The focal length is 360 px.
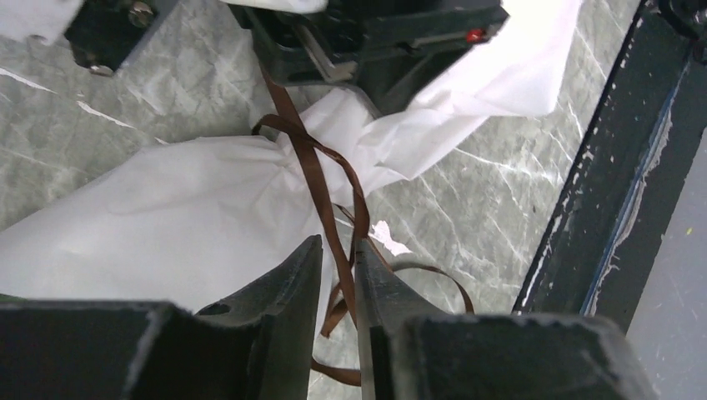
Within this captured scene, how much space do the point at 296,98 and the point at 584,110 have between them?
0.231 m

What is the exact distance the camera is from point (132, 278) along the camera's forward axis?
5.38 inches

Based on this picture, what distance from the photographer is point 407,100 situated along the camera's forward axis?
0.201m

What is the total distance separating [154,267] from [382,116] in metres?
0.134

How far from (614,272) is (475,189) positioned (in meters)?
0.156

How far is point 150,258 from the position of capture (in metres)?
0.139

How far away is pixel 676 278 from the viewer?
328 mm

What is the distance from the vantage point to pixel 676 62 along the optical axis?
309mm

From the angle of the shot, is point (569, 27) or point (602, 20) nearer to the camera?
point (569, 27)

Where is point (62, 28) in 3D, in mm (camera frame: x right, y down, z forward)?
(-69, -41, 85)

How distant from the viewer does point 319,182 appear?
18.0 centimetres

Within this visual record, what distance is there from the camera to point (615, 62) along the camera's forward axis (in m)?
0.298

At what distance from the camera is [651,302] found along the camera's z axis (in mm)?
321

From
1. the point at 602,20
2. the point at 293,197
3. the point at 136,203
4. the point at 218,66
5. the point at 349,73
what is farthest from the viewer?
the point at 602,20

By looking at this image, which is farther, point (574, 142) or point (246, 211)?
point (574, 142)

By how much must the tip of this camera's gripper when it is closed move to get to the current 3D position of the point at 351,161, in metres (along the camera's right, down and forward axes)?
(0.005, -0.040, 0.047)

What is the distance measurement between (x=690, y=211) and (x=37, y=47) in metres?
0.500

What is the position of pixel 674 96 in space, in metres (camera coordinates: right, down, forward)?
(0.279, -0.092, 0.308)

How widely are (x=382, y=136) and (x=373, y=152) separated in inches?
0.42

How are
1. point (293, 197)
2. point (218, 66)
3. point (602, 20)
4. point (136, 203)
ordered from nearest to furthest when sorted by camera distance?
point (136, 203), point (293, 197), point (218, 66), point (602, 20)

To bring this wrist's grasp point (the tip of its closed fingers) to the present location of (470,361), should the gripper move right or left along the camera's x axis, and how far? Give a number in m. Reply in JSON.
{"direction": "right", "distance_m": 0.016}

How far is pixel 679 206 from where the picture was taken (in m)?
0.322

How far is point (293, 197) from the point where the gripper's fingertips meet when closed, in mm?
41

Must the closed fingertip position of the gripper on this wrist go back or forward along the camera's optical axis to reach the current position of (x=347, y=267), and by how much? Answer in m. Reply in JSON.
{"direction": "forward", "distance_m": 0.045}

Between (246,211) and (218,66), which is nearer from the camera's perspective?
(246,211)

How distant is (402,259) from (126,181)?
171 mm

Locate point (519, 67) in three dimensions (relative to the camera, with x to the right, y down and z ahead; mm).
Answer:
(93, -74, 198)
